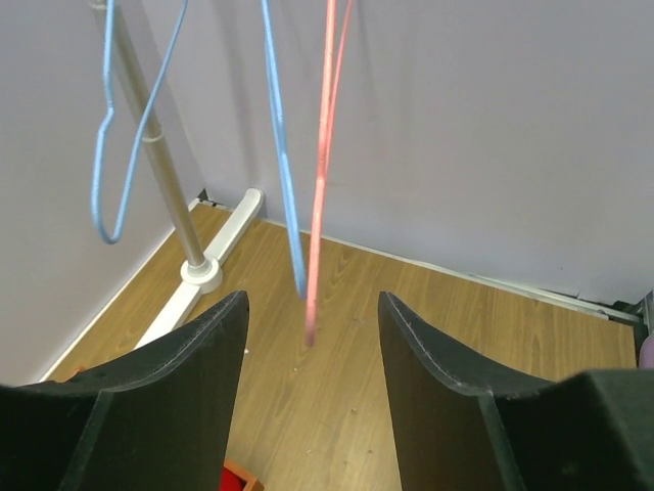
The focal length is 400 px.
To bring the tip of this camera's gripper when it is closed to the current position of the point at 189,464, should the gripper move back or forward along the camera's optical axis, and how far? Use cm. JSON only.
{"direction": "back", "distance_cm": 6.2}

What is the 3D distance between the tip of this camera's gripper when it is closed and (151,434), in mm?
85

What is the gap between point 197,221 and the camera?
2.296 ft

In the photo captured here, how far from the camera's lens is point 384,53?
45.3 cm

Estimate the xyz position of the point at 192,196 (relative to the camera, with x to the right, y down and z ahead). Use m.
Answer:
(-0.254, -0.099, 0.739)

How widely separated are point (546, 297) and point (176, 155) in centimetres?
64.0

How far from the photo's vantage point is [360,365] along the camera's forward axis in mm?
518

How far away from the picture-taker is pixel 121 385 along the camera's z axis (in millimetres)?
66

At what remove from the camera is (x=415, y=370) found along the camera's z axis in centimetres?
8.6

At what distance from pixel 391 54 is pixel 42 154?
0.413 meters

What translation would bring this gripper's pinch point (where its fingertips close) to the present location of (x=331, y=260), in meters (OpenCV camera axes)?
(0.009, -0.003, 0.481)

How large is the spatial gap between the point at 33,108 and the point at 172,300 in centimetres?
27.9

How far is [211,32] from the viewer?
51.1cm

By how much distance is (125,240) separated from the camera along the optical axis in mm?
596

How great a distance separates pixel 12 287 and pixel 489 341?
59.2cm

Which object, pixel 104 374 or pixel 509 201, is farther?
pixel 509 201

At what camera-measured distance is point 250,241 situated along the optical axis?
0.660m

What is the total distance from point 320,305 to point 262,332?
0.091 metres

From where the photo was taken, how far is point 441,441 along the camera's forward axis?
6.7cm

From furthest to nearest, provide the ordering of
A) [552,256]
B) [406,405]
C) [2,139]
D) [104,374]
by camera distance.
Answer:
[552,256] → [2,139] → [406,405] → [104,374]

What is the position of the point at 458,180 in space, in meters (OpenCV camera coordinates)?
(0.176, -0.095, 0.546)

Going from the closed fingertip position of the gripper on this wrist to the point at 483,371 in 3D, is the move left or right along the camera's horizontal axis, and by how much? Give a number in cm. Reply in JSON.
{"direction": "right", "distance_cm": 3.6}

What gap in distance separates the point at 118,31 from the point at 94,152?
22.8 centimetres

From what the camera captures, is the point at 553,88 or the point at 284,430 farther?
the point at 284,430

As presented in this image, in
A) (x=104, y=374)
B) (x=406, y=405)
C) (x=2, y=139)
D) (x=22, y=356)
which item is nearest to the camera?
(x=104, y=374)

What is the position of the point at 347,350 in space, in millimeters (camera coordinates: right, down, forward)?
(24, 133, 532)
